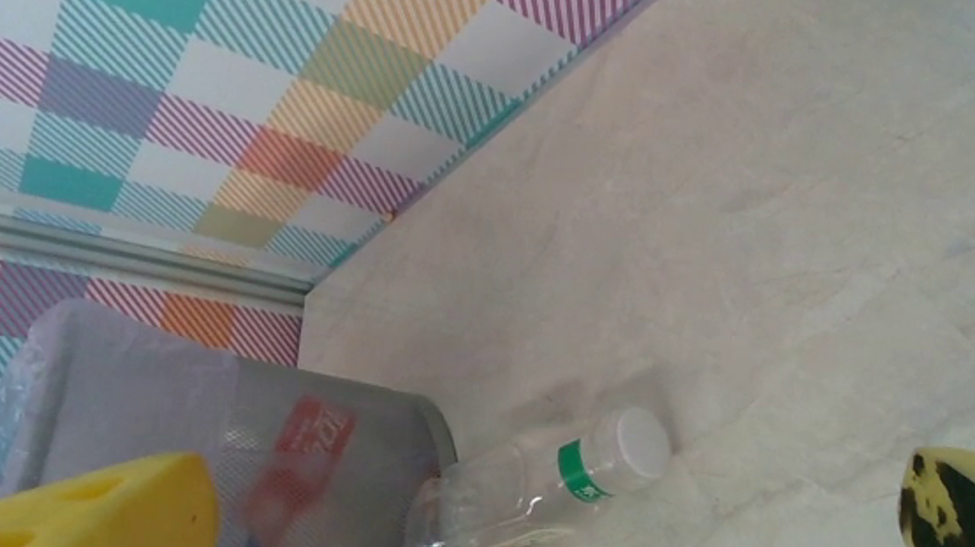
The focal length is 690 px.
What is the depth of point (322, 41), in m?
0.570
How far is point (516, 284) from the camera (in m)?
0.544
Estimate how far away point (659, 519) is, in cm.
37.5
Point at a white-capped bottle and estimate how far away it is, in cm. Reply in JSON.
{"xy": [523, 495], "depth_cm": 41.1}
